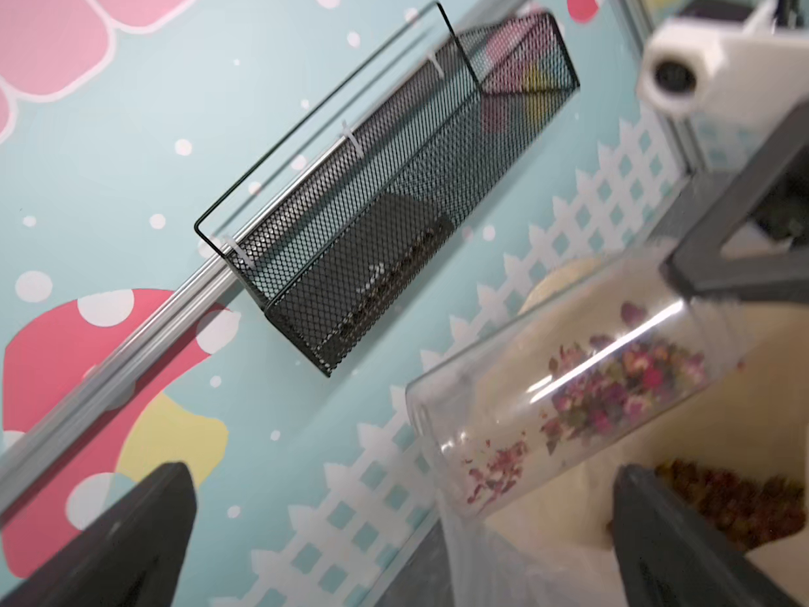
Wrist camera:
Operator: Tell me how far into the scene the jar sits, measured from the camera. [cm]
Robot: 15.2
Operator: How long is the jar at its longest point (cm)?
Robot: 10.7
